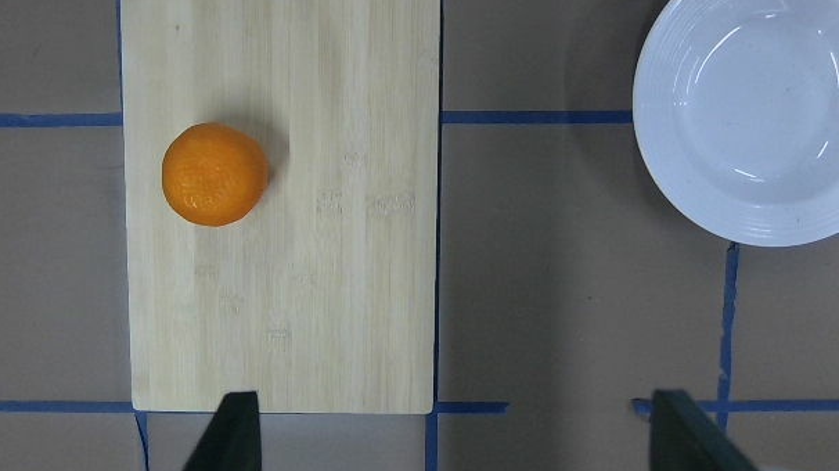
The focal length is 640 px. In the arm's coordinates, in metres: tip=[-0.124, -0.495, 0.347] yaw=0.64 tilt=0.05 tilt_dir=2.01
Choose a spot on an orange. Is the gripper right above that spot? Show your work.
Orange: at (213, 172)
Going straight down, the gripper lands at: (415, 223)
Gap right in the image ~ -0.136 m
Gap up in the image ~ 0.047 m
Image right, in the arm's axes = (cos(yaw), sin(yaw)) = (cos(0.64), sin(0.64)) = (0.802, 0.597)
Image up, in the arm's axes = (-sin(yaw), cos(yaw)) = (-0.597, 0.802)
Move = gap right * image right + gap up * image up = -0.136 * (0.802, 0.597) + 0.047 * (-0.597, 0.802) = (-0.137, -0.043) m
New position = tip + move = (-0.124, -0.495) + (-0.137, -0.043) = (-0.261, -0.538) m
Length of the move = sqrt((-0.137)**2 + (-0.043)**2) = 0.144 m
Lined up (within 0.02 m)? 0.144 >= 0.02, so no
